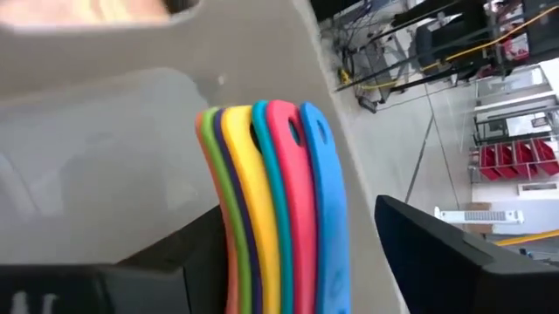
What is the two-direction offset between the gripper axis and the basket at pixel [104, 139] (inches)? left 3.3 inches and up 0.9 inches
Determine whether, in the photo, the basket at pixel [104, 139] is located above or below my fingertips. above
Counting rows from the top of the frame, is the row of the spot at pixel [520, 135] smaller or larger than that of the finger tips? smaller
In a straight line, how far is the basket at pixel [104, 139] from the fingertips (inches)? 3.5 inches
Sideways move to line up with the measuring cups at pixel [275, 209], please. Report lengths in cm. left 1.2 centimeters
